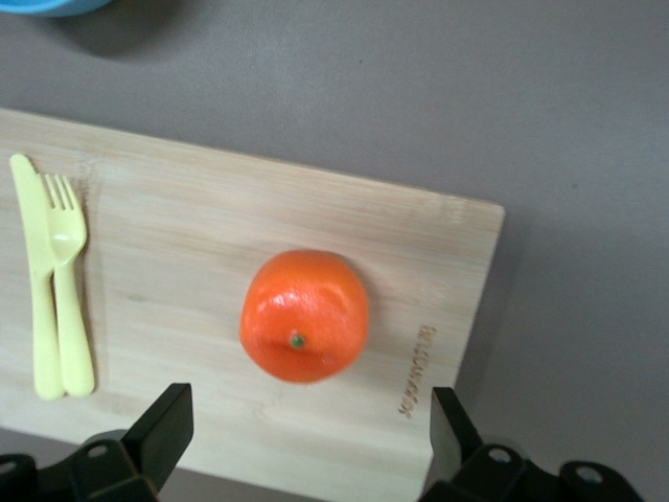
distance camera the point at x=521, y=483
I need it in inches.
=> 3.8
Depth reading at the point at x=595, y=438 (inches)?
=> 11.4
how far is the point at x=521, y=483 from the point at x=221, y=233 in real life
I need it in inches.
=> 8.4
Judging from the image, how far is the point at x=595, y=438 from the point at x=304, y=162 (inches)?
=> 11.2
how far away is the point at x=553, y=309 from the camera in this shot
I need it in inches.
=> 10.6
Distance of the point at x=304, y=162 from the lens (inches)?
=> 10.1
The point at x=221, y=233: less than 20 inches from camera? Return a boolean.
=> True
Where along the depth axis is the point at x=155, y=21, counting from the camera (inches)?
=> 9.5
